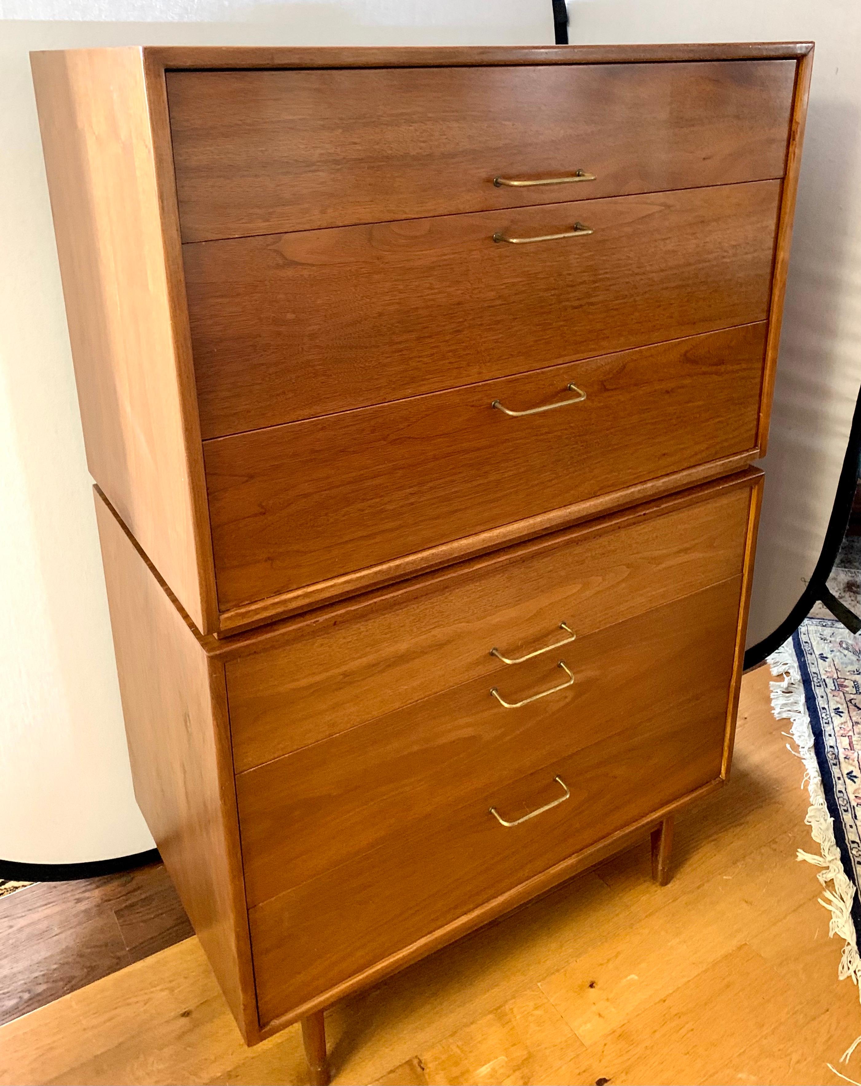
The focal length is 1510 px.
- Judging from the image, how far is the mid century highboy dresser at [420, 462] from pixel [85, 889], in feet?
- 3.8 ft
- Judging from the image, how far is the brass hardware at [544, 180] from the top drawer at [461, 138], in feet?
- 0.4 ft
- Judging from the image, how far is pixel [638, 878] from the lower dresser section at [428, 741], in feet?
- 2.5 ft
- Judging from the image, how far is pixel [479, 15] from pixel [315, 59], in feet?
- 3.1 ft
